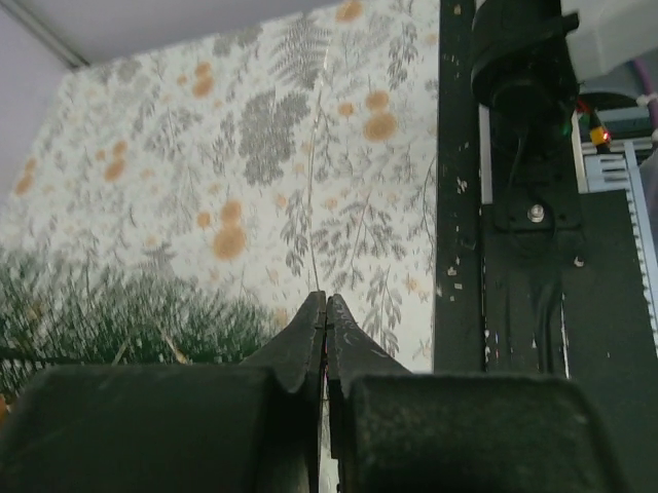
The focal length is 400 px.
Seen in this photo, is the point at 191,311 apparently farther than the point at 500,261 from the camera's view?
Yes

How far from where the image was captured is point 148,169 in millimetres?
570

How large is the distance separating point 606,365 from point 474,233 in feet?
0.51

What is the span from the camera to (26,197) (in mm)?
648

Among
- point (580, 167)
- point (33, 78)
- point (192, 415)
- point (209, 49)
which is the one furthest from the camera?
point (33, 78)

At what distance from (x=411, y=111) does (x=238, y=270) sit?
0.874ft

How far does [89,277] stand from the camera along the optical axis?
52.6cm

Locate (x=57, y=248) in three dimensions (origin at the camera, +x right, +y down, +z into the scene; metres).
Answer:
(-0.394, -0.003, 0.572)

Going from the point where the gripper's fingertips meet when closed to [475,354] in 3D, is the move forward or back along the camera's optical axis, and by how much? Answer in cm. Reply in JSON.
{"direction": "forward", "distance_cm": 19.2}

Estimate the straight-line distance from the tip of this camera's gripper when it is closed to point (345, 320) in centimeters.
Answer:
3.8

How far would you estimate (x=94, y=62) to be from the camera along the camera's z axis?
0.78 meters

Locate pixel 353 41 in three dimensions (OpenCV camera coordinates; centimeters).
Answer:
(3.0, -27.8, 53.0)

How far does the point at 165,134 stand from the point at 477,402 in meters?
0.64

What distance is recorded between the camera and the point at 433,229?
39.0 cm

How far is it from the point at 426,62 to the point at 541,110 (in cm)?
22.3

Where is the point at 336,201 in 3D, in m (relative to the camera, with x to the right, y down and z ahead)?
(0.007, -0.053, 0.441)

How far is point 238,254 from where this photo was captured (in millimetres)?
458

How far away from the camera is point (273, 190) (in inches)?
18.79

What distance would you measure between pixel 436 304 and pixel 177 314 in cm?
28.5

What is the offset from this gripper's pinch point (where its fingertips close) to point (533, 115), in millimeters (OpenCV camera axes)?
(154, -120, 149)

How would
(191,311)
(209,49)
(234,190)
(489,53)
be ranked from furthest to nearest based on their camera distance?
(209,49) > (234,190) > (191,311) > (489,53)

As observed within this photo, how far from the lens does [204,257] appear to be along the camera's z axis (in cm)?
47.4

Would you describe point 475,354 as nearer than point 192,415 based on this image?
No

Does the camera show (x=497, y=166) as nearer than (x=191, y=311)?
Yes

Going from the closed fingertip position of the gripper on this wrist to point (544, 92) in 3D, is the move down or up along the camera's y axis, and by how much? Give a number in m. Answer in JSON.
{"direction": "up", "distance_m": 0.130}

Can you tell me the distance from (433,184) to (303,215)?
0.14m

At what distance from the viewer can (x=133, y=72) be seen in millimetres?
684
